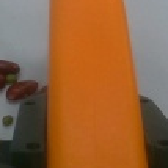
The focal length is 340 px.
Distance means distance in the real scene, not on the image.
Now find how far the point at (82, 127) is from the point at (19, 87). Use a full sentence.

The straight-line distance between the point at (19, 87) and the point at (82, 127) is 8.3 cm.

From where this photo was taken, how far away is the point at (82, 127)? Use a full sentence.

The z-distance from the camera to the point at (82, 127) is 7.6 cm.

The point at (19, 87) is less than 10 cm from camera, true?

Nope

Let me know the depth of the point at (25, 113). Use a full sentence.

The point at (25, 113) lies at roughly 9.5 cm from the camera.

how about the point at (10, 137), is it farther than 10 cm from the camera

Yep

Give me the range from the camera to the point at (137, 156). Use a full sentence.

The camera is separated from the point at (137, 156) by 7.4 cm.

